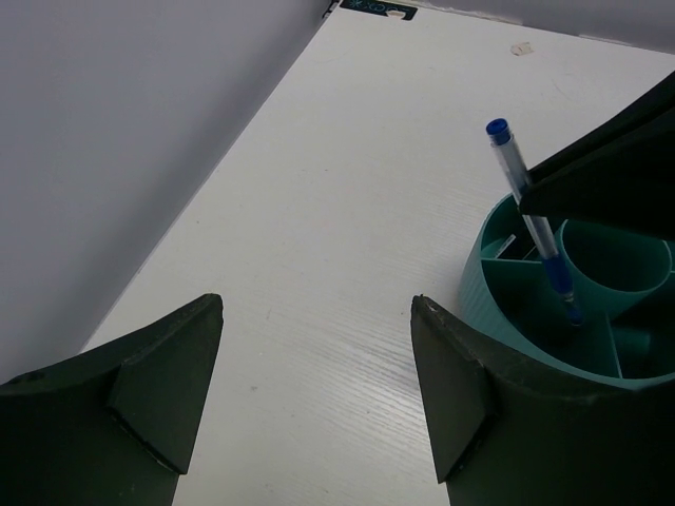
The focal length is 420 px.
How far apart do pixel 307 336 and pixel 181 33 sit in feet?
1.050

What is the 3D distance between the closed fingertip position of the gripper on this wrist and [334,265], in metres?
0.239

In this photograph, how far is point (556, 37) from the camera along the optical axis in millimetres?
541

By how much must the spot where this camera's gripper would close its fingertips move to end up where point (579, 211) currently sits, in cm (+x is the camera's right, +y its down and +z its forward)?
(11.3, -3.6, 2.7)

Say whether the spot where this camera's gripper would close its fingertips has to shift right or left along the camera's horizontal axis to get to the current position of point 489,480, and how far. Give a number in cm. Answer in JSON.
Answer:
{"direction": "right", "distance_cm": 3.5}

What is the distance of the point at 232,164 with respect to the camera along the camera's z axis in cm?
45.9

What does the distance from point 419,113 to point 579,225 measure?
0.267m

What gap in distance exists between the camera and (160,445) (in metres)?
0.098

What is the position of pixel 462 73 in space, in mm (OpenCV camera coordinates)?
(167, -230, 515)

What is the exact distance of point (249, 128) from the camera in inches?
19.17

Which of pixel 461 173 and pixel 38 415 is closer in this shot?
pixel 38 415

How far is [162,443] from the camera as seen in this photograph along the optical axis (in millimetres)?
100

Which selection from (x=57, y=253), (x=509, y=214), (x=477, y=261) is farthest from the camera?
(x=57, y=253)

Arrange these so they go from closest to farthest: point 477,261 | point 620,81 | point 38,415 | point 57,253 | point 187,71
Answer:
point 38,415, point 477,261, point 57,253, point 187,71, point 620,81

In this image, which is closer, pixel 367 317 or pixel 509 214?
pixel 509 214

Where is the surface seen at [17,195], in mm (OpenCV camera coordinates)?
(-233, -46, 306)

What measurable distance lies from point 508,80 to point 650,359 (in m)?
0.358

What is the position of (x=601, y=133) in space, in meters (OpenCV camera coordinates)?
(0.110, -0.050, 0.165)

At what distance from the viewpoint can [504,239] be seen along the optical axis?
12.74 inches

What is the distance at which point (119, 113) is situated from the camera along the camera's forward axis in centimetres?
36.7

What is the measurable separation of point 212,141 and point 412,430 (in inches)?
14.86

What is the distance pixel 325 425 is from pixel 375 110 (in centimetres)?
35.4

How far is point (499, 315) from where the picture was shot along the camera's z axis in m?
0.255

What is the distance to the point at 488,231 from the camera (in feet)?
0.997

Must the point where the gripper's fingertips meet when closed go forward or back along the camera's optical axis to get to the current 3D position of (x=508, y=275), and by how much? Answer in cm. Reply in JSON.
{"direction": "forward", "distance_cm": 13.3}

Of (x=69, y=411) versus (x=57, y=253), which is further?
(x=57, y=253)

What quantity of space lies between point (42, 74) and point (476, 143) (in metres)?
0.402
